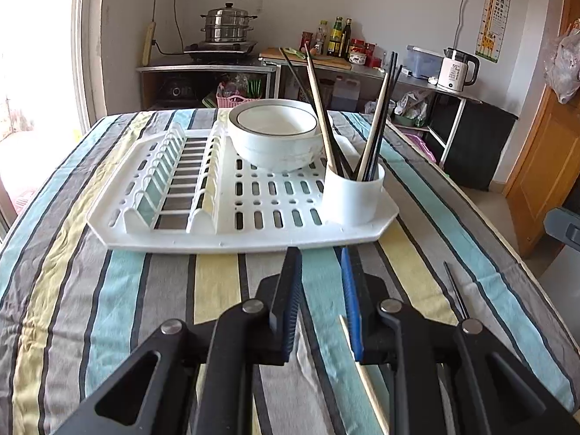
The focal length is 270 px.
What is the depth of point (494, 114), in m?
1.593
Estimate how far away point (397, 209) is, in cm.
33.7
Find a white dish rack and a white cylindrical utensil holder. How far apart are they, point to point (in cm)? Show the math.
White dish rack: at (182, 193), depth ≈ 32.2 cm
White cylindrical utensil holder: at (349, 202), depth ≈ 29.6 cm
Gap in the image plane ≈ 21.4 cm
Depth gap = 32.2 − 29.6 = 2.6 cm
Total distance = √(gap in the image plane² + depth gap²) = √(21.4² + 2.6²) = 21.6 cm
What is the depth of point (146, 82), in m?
1.150
